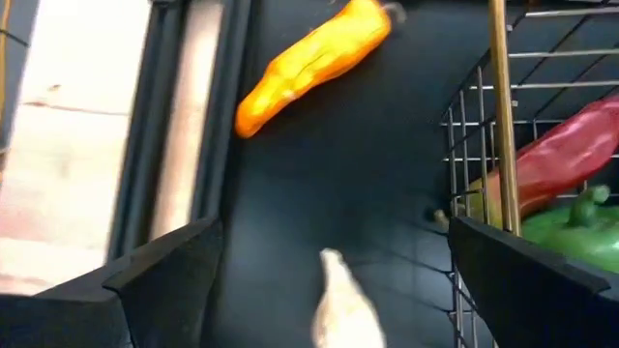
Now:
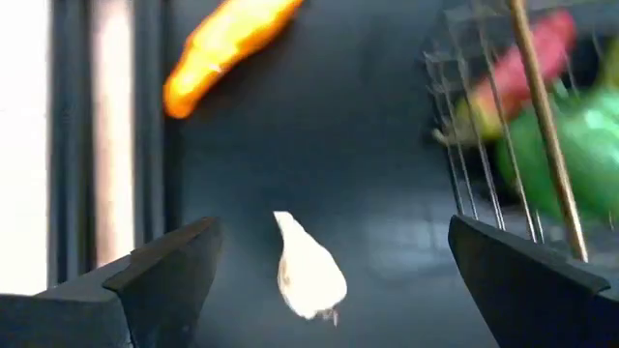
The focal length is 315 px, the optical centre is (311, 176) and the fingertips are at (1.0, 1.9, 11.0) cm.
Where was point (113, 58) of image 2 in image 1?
[197, 68]
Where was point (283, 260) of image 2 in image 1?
[324, 304]
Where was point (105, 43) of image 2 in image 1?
[194, 51]
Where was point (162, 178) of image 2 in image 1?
[220, 190]
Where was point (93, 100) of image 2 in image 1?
[172, 105]
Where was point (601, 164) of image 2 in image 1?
out of view
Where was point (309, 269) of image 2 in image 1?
[349, 322]
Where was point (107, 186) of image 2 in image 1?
[170, 191]
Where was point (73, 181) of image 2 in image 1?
[140, 181]
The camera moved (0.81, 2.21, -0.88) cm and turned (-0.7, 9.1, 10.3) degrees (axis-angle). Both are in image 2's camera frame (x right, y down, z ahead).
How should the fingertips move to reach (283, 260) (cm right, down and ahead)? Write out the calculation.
In image 1: (324, 304)
Lens distortion: small
With the camera's turn undone = (324, 304) rotated by (0.7, -9.1, -10.3) degrees = (296, 300)
Shift in y = 300 - 260 = 40 px
Pixels from centre = 300 - 176 = 124 px
Depth = (focal length * move down - pixels from centre * move ahead) / shift = (315 * 2.21 - 124 * (-0.88)) / 40 = (696.15 - (-109.12)) / 40 = 805.27 / 40 = 20.1 cm
Right of the camera = (x - centre x) * depth / focal length = (283 - 311) * 20.1 / 315 = -1.8 cm
Down from the camera = (y - centre y) * depth / focal length = (260 - 176) * 20.1 / 315 = 5.4 cm
From the fingertips = (right, down, depth) - fingertips = (-1.8, 5.4, 20.1) - (1.0, 1.9, 11.0) = (-2.8, 3.5, 9.1) cm
If I closed now, would that point be between the fingertips? no
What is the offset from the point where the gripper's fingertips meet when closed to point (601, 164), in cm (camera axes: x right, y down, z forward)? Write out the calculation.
In image 1: out of view, so can't triangulate
Estimated depth ≈ 17.0 cm
Right of the camera ≈ 15.9 cm
Down from the camera ≈ -0.7 cm
From the fingertips = (right, down, depth) - fingertips = (15.9, -0.7, 17.0) - (1.0, 1.9, 11.0) = (14.9, -2.6, 6.0) cm
If I closed now, would that point be between the fingertips? no
